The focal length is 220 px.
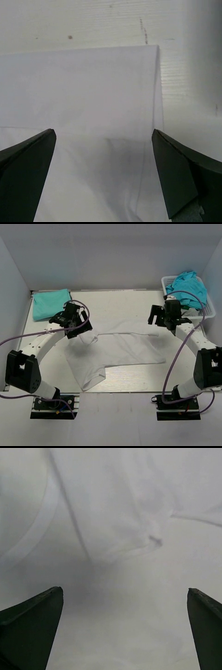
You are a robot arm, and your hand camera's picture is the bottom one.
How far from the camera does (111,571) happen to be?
26.4 cm

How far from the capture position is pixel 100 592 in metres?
0.270

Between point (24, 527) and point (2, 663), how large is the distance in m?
0.167

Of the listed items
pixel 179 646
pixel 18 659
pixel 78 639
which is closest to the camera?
pixel 18 659

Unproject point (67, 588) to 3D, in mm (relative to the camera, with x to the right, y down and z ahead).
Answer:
(-50, 34, 260)

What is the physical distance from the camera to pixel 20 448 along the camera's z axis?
0.209 metres

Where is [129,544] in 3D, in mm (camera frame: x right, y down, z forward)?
(21, -17, 258)

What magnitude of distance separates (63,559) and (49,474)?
86 mm

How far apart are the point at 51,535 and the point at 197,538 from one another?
0.174 meters

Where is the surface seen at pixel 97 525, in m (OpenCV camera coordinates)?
(-0.014, -0.035, 0.245)

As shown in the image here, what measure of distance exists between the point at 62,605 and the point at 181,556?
0.587ft

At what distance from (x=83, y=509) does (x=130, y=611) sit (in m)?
0.141

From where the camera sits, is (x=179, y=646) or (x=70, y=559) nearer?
(x=70, y=559)

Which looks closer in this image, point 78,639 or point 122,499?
point 122,499

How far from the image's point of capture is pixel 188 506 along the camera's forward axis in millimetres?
260

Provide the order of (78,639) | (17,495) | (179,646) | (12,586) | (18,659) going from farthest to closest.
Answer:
(179,646) > (78,639) > (12,586) > (17,495) > (18,659)

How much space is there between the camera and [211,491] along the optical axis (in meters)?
0.259

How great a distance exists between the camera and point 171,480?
246 millimetres

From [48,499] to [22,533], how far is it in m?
0.043

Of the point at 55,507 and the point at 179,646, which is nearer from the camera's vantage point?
the point at 55,507

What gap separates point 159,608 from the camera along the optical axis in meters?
0.296

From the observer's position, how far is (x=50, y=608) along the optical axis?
0.131m

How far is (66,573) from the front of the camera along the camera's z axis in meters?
0.254
